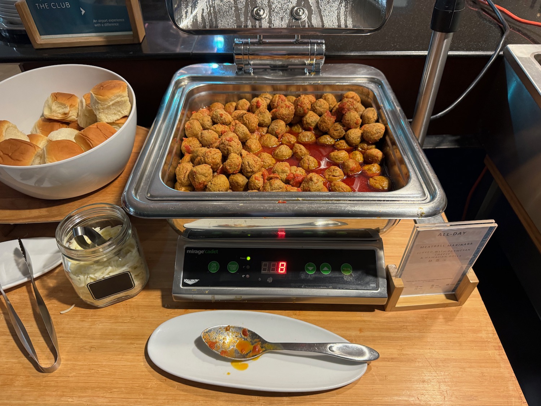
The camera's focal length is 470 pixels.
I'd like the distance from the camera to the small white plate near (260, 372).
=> It's roughly 26.4 in from the lens.
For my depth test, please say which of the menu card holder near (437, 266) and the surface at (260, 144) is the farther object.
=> The surface at (260, 144), by depth.
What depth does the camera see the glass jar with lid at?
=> I'd estimate 27.4 in.
